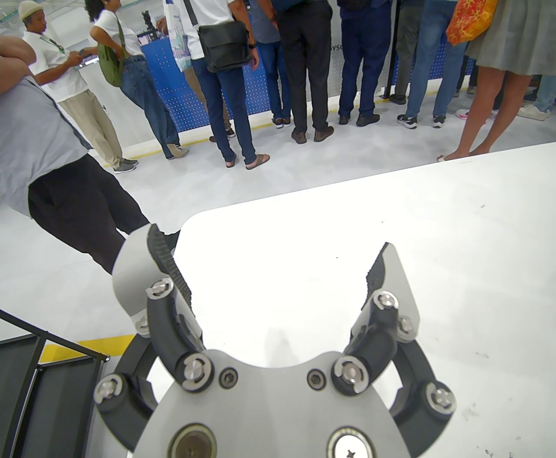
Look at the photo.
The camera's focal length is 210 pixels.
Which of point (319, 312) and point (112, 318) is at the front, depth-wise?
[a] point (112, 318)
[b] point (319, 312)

b

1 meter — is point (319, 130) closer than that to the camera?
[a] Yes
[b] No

b

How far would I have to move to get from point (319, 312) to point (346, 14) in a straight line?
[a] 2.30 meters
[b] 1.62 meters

a

